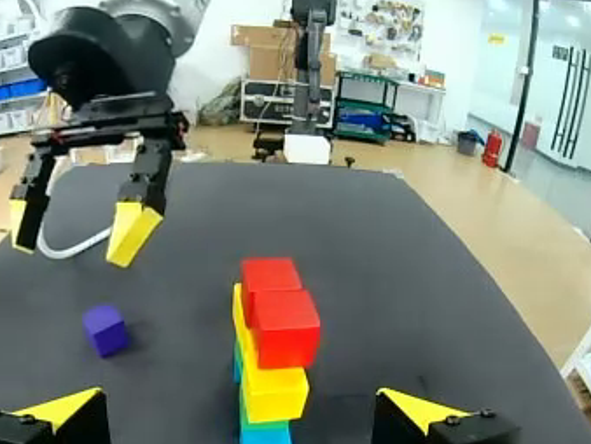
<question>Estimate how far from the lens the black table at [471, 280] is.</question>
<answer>approximately 444 millimeters</answer>
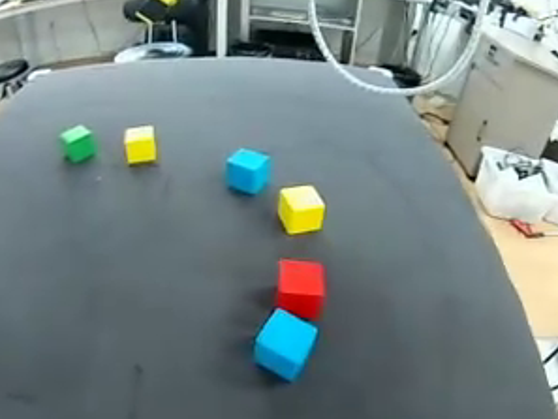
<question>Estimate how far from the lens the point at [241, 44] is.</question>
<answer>approximately 2463 millimeters</answer>
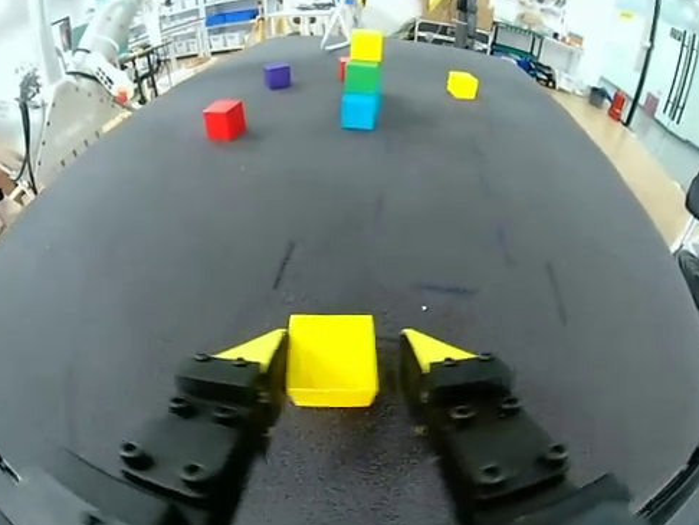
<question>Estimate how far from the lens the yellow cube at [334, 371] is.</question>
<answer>approximately 97 millimeters</answer>
